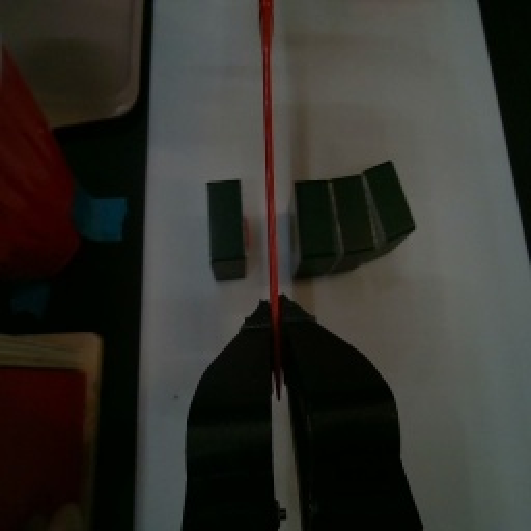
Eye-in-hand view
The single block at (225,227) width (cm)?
1.7 centimetres
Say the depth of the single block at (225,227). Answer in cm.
17.4 centimetres
